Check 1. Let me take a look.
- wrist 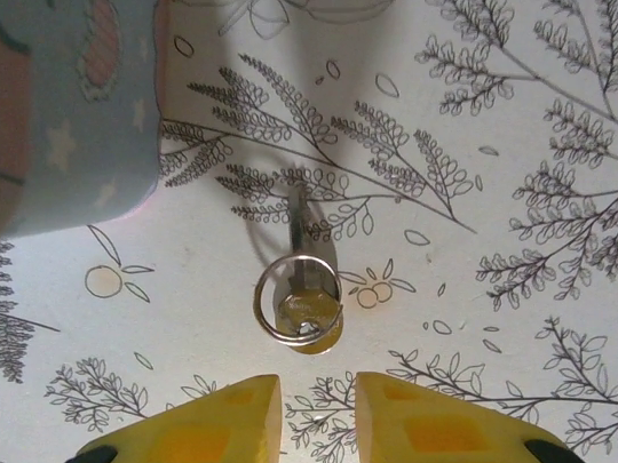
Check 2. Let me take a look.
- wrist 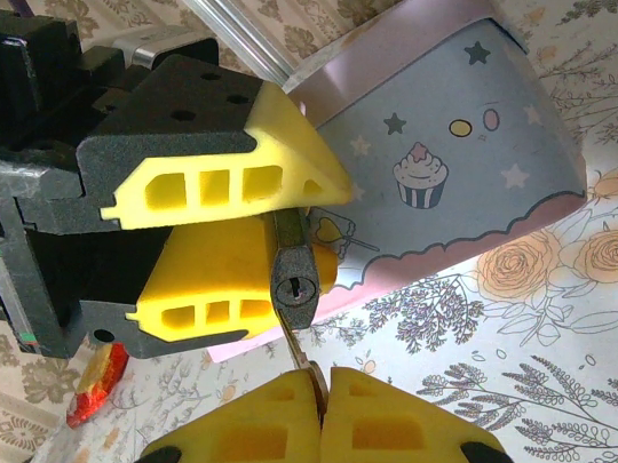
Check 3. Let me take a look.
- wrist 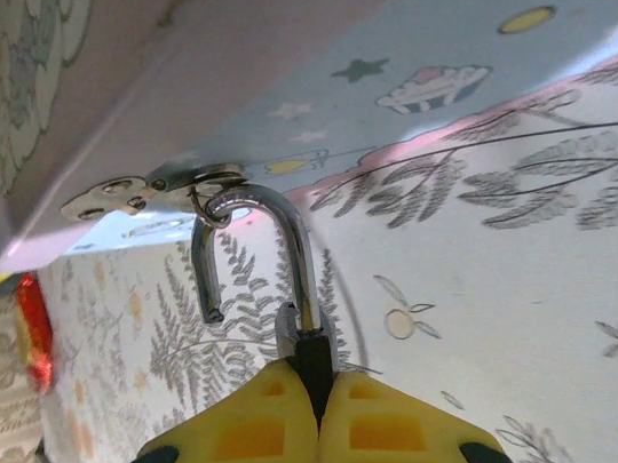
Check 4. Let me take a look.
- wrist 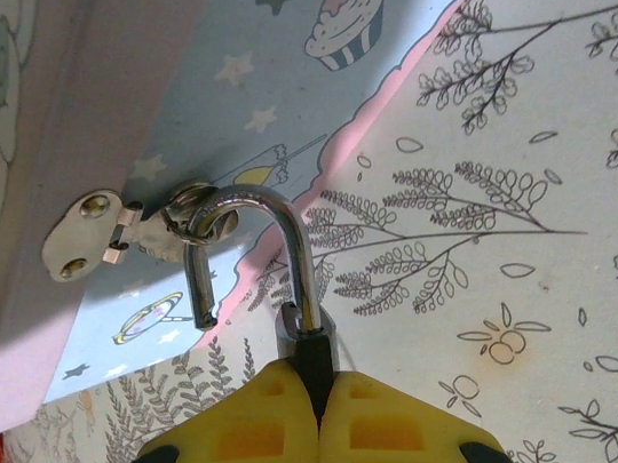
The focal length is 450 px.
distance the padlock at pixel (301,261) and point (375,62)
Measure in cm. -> 4.6
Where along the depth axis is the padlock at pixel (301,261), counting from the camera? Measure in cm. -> 9.2
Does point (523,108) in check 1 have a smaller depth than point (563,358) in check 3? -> No.
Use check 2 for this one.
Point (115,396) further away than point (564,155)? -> Yes.
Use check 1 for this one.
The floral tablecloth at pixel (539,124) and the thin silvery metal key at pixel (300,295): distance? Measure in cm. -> 7.1
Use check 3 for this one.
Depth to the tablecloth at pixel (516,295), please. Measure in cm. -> 9.1
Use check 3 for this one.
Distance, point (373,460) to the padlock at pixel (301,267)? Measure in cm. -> 3.8
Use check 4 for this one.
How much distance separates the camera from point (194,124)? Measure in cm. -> 8.3
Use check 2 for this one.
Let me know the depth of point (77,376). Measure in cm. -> 62.1
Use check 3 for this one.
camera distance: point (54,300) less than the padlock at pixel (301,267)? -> No.
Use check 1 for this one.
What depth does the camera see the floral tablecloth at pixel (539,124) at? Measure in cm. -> 10.7
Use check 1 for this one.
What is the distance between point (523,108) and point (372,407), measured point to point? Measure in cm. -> 7.9
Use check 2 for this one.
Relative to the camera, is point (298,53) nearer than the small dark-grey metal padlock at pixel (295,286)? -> No.
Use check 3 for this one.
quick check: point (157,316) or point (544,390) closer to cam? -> point (544,390)
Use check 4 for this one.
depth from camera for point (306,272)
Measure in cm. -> 9.3
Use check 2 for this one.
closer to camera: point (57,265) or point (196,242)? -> point (57,265)
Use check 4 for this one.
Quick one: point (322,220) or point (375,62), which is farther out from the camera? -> point (322,220)
